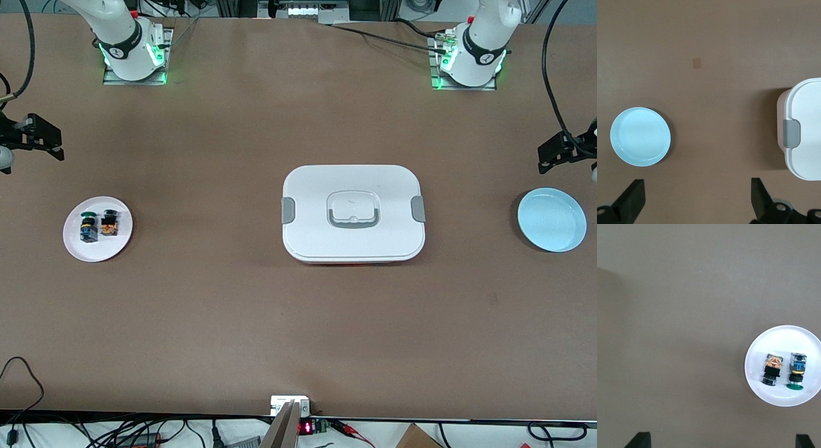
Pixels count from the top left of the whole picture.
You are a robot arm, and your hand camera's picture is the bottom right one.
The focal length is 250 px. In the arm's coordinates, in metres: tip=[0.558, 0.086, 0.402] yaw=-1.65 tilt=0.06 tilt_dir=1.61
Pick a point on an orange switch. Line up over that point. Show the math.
Orange switch: pixel (772, 369)
Where the gripper would land: (745, 355)
Offset right in the picture: about 0.060 m
Offset up in the picture: about -0.029 m
Picture right, in the arm's axes = (cos(yaw), sin(yaw)) = (cos(-1.65), sin(-1.65)) = (-0.079, -0.997)
Picture up, in the arm's axes = (-sin(yaw), cos(yaw)) = (0.997, -0.079)
Move = offset right * picture right + offset up * picture up = 0.060 * (-0.079, -0.997) + (-0.029) * (0.997, -0.079) = (-0.034, -0.058) m
Target = tip + move = (0.558, 0.086) + (-0.034, -0.058) = (0.524, 0.028) m
Length of the move = sqrt((-0.034)^2 + (-0.058)^2) = 0.067 m
Lined up before moving (within 0.02 m)? 0.067 >= 0.02, so no
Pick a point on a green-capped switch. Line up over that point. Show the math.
Green-capped switch: pixel (796, 370)
Where the gripper would land: (745, 355)
Offset right in the picture: about 0.111 m
Offset up in the picture: about -0.031 m
Picture right, in the arm's axes = (cos(yaw), sin(yaw)) = (cos(-1.65), sin(-1.65)) = (-0.079, -0.997)
Picture up, in the arm's axes = (-sin(yaw), cos(yaw)) = (0.997, -0.079)
Move = offset right * picture right + offset up * picture up = 0.111 * (-0.079, -0.997) + (-0.031) * (0.997, -0.079) = (-0.040, -0.108) m
Target = tip + move = (0.558, 0.086) + (-0.040, -0.108) = (0.518, -0.022) m
Length of the move = sqrt((-0.040)^2 + (-0.108)^2) = 0.115 m
Lined up before moving (within 0.02 m)? 0.115 >= 0.02, so no
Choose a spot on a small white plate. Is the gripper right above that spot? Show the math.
Small white plate: pixel (785, 341)
Where the gripper would land: (745, 355)
Offset right in the picture: about 0.091 m
Offset up in the picture: about 0.030 m
Picture right, in the arm's axes = (cos(yaw), sin(yaw)) = (cos(-1.65), sin(-1.65)) = (-0.079, -0.997)
Picture up, in the arm's axes = (-sin(yaw), cos(yaw)) = (0.997, -0.079)
Move = offset right * picture right + offset up * picture up = 0.091 * (-0.079, -0.997) + 0.030 * (0.997, -0.079) = (0.023, -0.093) m
Target = tip + move = (0.558, 0.086) + (0.023, -0.093) = (0.581, -0.007) m
Length of the move = sqrt(0.023^2 + (-0.093)^2) = 0.096 m
Lined up (within 0.02 m)? 0.096 >= 0.02, so no
